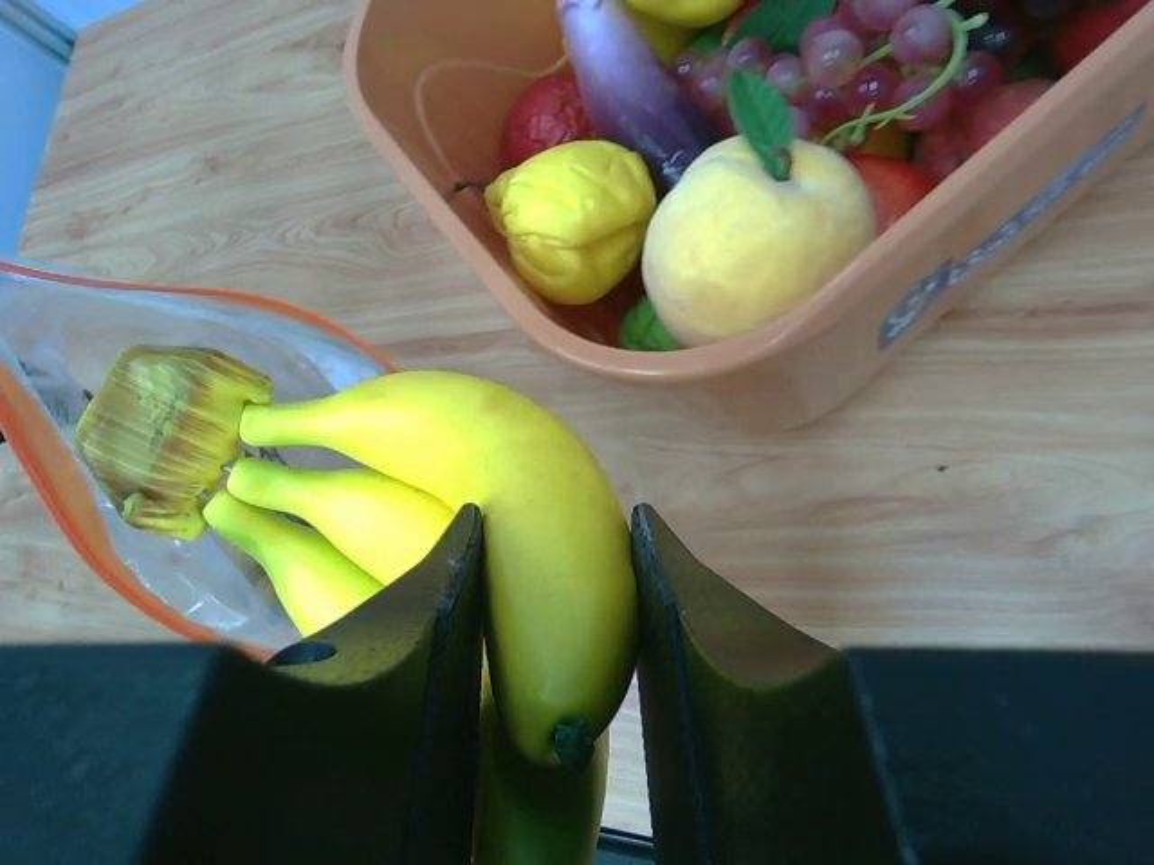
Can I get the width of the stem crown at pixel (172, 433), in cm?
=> 4.1
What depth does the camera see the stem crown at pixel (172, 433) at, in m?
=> 0.192
